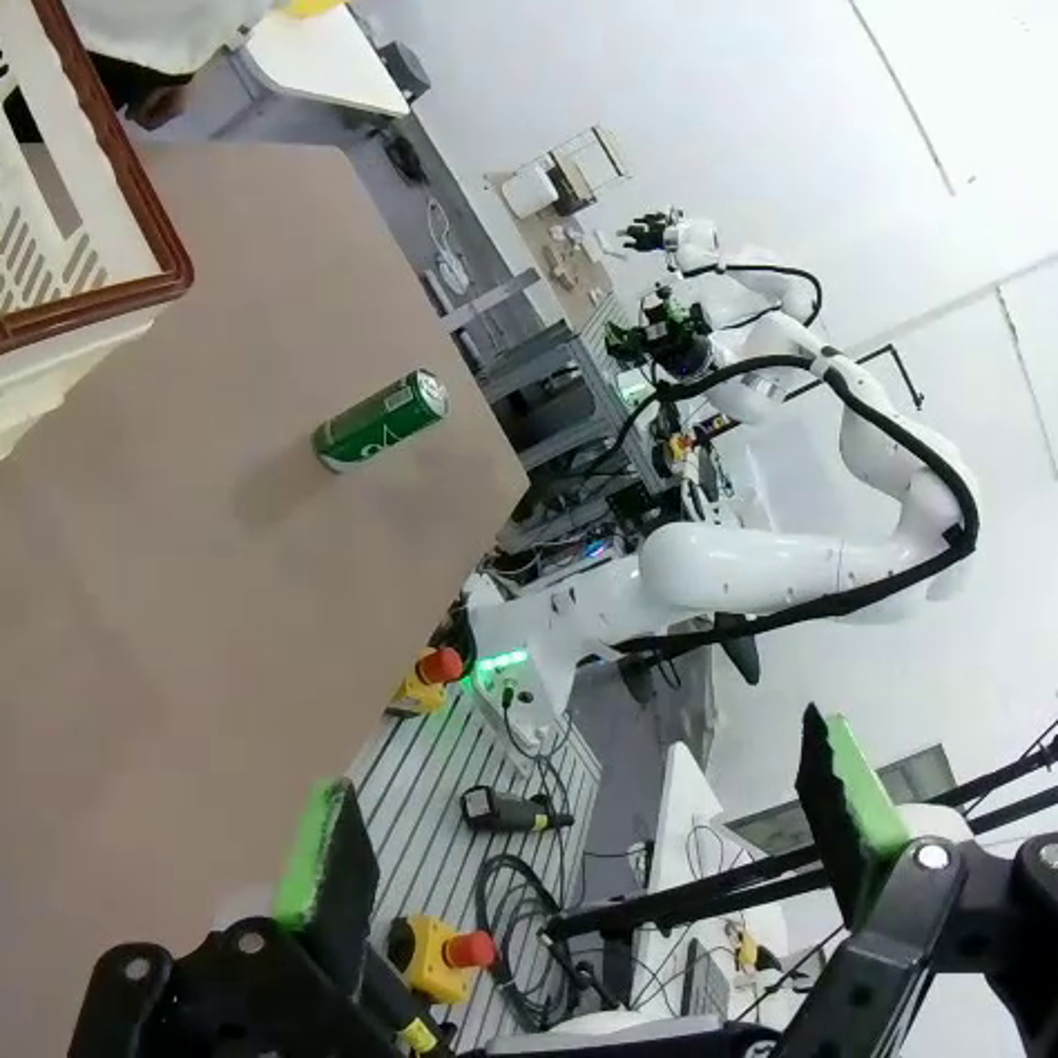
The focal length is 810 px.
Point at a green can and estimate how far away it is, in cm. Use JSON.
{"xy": [409, 405], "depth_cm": 73.1}
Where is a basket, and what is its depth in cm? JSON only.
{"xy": [18, 244], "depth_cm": 37.4}
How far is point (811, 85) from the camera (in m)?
3.81
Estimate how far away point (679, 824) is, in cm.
133.6
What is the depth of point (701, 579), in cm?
96.5
